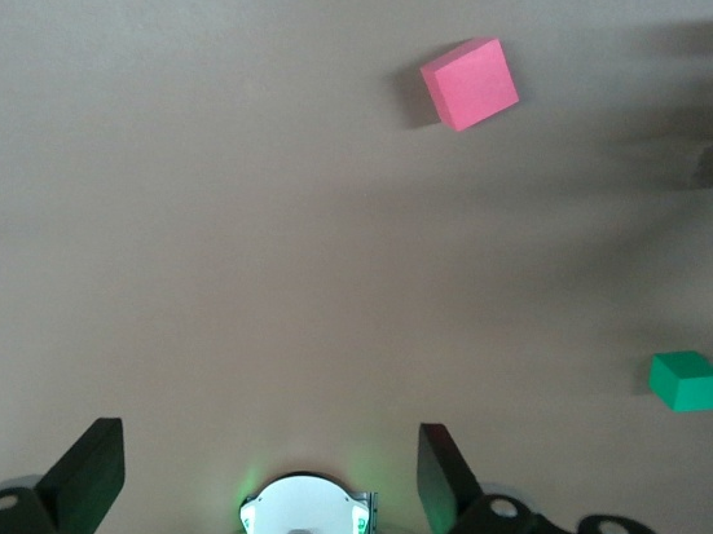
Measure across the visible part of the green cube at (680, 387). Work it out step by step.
Actual size ≈ 7.1 cm
Edge pixels: (680, 352), (680, 411)
Apparent size = 411 - 352 = 59 px
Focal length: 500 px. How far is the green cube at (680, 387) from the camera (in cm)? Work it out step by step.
Depth = focal length × actual size / apparent size = 500 × 7.1 / 59 = 60.2 cm
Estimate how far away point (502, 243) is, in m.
0.563
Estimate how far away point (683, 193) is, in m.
0.535
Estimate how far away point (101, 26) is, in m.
0.480
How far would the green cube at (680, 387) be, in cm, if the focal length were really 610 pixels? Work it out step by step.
Depth = focal length × actual size / apparent size = 610 × 7.1 / 59 = 73.4 cm
